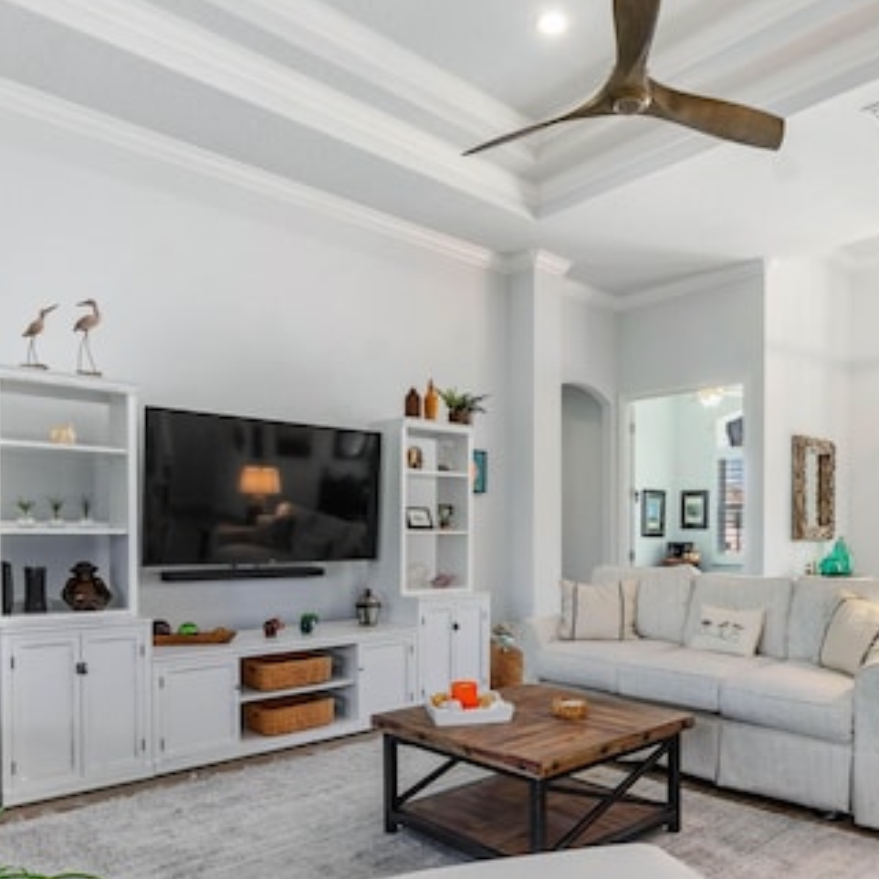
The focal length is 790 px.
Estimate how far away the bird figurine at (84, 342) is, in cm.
399.3
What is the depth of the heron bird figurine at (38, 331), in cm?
373.1
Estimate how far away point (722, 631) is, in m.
4.051
